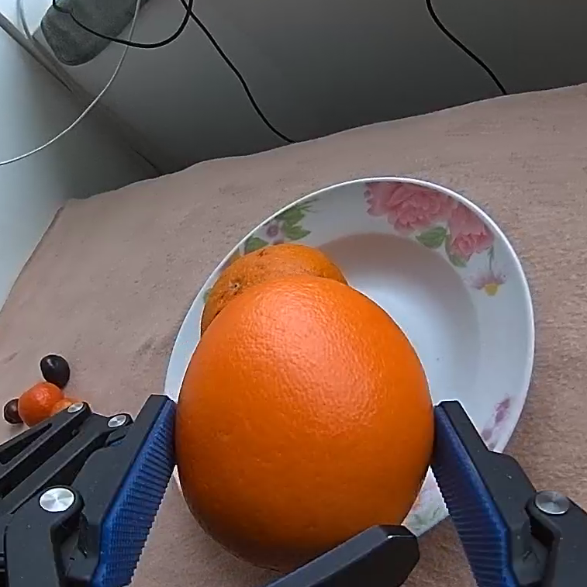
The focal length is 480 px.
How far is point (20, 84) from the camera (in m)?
0.507
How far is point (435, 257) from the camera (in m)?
0.203
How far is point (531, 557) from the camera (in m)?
0.063
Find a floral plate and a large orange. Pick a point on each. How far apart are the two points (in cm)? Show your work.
Floral plate: pixel (410, 244), depth ≈ 21.4 cm
Large orange: pixel (302, 412), depth ≈ 9.3 cm
Gap in the image plane ≈ 6.7 cm
Depth gap = 21.4 - 9.3 = 12.1 cm
Distance = √(gap in the image plane² + depth gap²) = √(6.7² + 12.1²) = 13.8 cm
